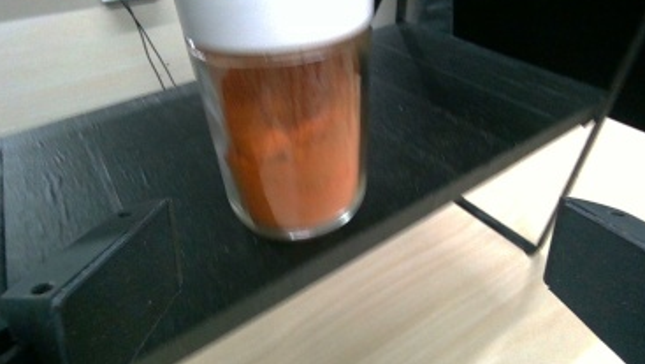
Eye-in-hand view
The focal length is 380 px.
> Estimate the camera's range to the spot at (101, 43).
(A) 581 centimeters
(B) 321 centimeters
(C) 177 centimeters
C
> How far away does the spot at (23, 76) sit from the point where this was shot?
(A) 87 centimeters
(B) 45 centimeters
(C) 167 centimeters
C
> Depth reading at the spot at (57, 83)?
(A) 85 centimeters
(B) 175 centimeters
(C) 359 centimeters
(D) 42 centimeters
B
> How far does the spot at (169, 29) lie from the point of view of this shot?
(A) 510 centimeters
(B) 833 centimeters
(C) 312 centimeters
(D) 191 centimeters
D
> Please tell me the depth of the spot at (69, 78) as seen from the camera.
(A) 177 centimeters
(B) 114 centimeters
A
